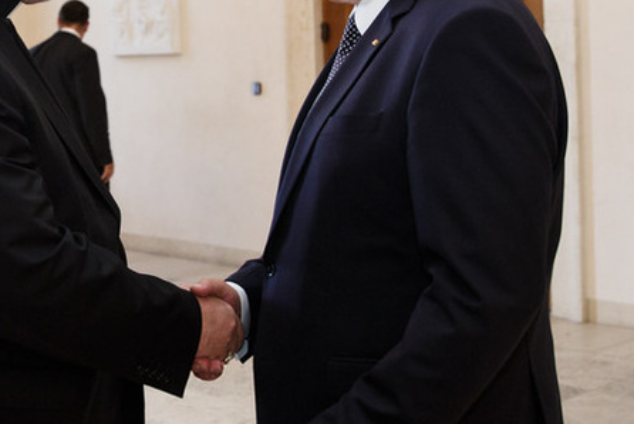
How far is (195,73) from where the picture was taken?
9.12 m

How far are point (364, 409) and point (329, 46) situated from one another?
6746mm

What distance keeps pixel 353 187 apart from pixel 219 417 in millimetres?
3649

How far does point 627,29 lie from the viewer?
6586 millimetres

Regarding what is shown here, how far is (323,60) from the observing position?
8.29 m

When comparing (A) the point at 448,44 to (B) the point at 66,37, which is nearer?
(A) the point at 448,44

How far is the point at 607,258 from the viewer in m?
6.82

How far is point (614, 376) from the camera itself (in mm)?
5786

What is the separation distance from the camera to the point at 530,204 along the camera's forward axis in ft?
5.58

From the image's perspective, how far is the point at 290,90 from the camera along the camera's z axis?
843 centimetres

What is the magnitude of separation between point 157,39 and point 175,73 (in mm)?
319

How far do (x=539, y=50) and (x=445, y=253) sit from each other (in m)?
0.34

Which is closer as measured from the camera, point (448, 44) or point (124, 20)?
point (448, 44)

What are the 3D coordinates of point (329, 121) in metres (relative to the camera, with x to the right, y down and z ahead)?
(0.02, -0.14, 1.88)

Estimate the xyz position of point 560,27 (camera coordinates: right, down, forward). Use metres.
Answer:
(1.36, -1.03, 6.81)

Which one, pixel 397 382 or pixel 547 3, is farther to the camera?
pixel 547 3

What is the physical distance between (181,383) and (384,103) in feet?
1.97

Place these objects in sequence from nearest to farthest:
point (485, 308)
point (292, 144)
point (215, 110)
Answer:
1. point (485, 308)
2. point (292, 144)
3. point (215, 110)

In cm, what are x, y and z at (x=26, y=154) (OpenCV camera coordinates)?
(-44, -9, 179)

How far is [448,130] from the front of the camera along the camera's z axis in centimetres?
169

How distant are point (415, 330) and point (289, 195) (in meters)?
0.36

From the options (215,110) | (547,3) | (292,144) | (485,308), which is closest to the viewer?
(485,308)

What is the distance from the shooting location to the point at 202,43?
9038 mm
